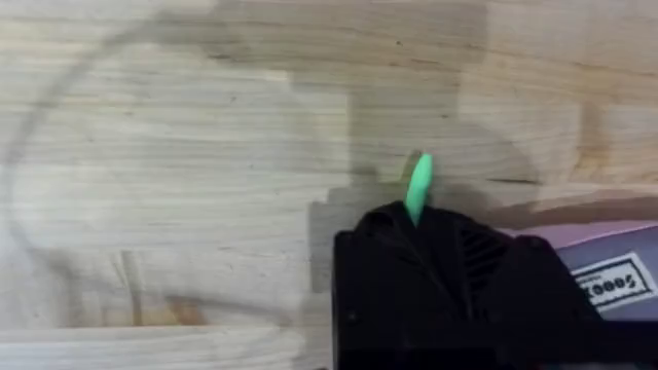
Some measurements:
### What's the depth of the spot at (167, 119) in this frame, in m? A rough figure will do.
0.18 m.

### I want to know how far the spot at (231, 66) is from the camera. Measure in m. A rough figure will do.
0.18 m.

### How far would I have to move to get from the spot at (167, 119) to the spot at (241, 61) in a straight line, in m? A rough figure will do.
0.05 m.

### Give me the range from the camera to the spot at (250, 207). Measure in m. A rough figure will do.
0.20 m.

